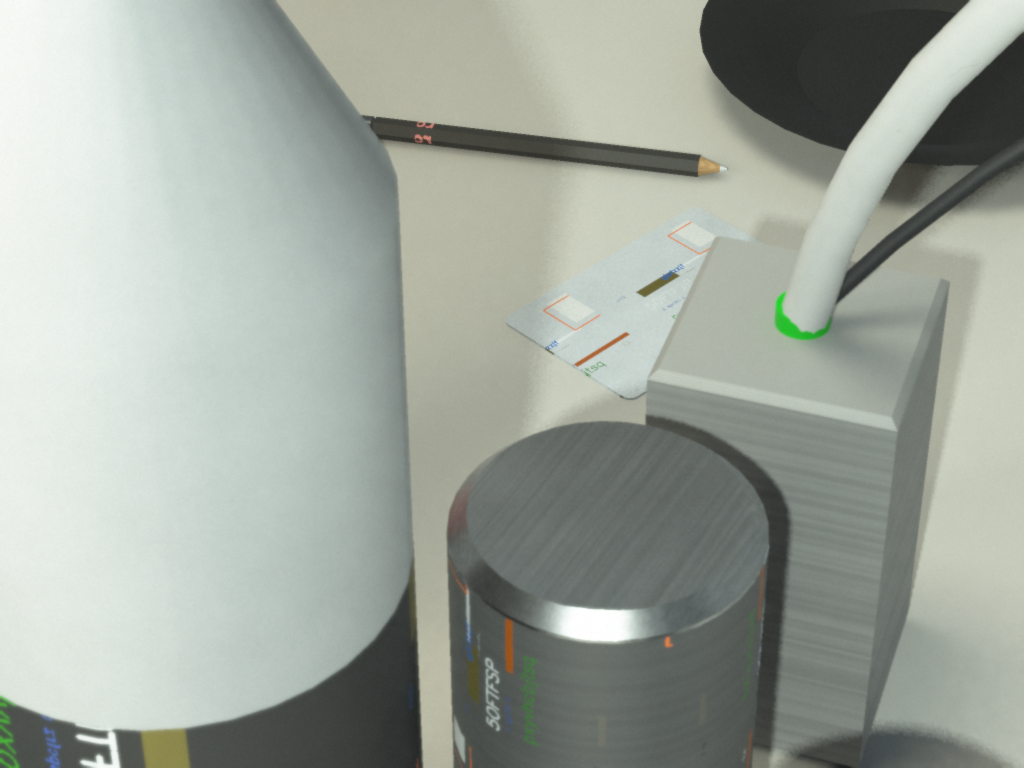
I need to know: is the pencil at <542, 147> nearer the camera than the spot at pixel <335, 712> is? No.
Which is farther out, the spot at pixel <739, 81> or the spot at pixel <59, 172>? The spot at pixel <739, 81>.
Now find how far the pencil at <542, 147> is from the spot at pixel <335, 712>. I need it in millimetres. 413 millimeters.
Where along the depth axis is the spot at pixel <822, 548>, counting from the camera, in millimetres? 586 millimeters.
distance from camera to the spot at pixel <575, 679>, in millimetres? 505 millimeters.
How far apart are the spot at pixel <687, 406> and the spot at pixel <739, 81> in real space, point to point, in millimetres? 291 millimeters.
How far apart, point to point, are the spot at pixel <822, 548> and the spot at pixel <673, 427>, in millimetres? 45 millimeters.
